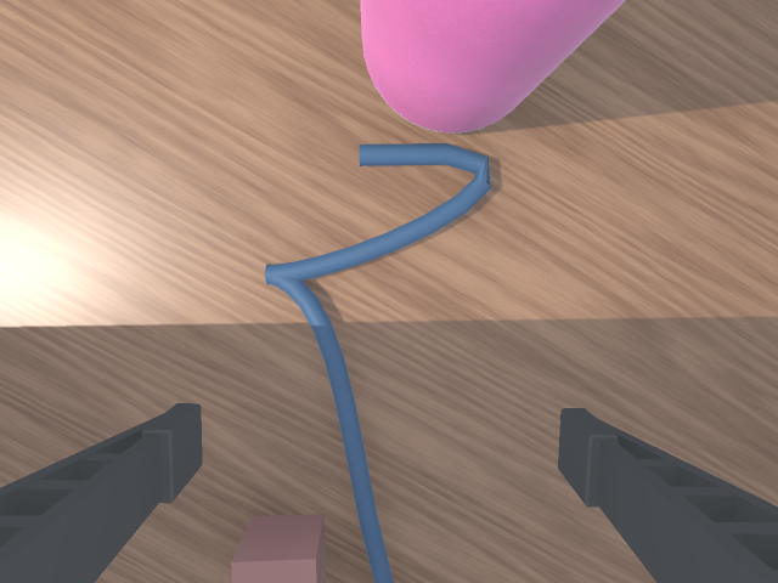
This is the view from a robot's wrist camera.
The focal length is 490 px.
| TCP correction for point (614, 23) | Right 7 cm, up 11 cm. |
| planar end effector move to point (92, 380) | Left 9 cm, up 1 cm. |
| point (311, 41) left-right relation to gripper | Left. |
